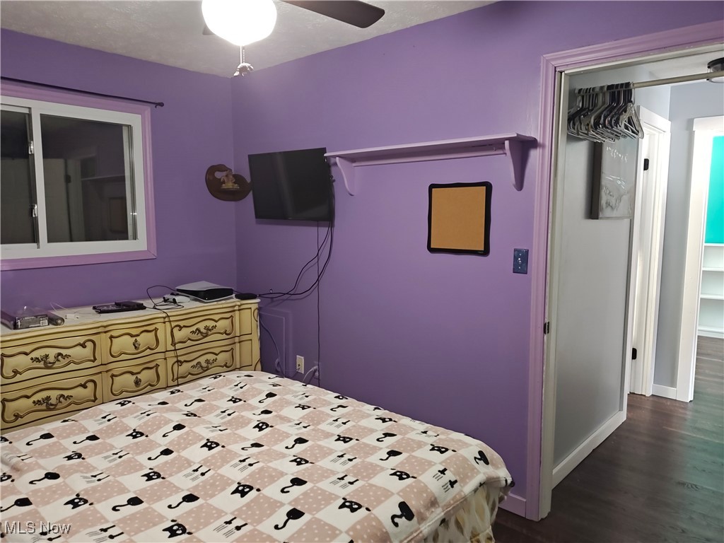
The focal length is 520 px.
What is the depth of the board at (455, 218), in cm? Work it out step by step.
Edge pixels: (460, 183), (460, 254)
Real size ≈ 36.1 cm
Size in pixels = 254 − 183 = 71 px
Depth = focal length × real size / size in pixels = 520 × 36.1 / 71 = 264.4 cm
